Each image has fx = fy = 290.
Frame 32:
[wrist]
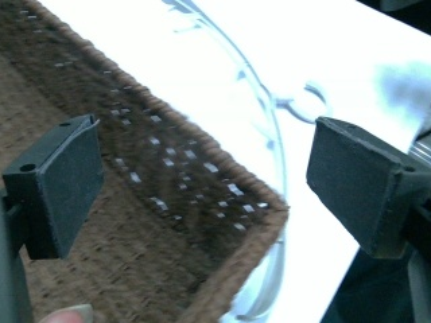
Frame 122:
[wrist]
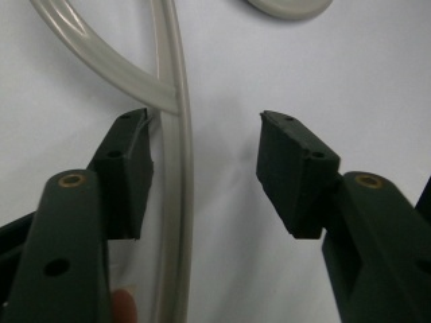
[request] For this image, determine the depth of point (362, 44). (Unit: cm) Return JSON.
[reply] {"answer_cm": 13.5}
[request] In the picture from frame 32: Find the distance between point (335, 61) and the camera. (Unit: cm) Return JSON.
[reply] {"answer_cm": 42.0}
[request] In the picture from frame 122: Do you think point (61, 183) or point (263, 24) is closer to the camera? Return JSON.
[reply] {"answer": "point (61, 183)"}
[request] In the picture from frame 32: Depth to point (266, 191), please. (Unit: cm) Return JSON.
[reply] {"answer_cm": 13.5}
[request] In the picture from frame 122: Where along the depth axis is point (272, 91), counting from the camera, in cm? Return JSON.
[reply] {"answer_cm": 11.7}
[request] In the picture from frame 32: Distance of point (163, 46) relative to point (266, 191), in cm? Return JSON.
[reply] {"answer_cm": 28.7}
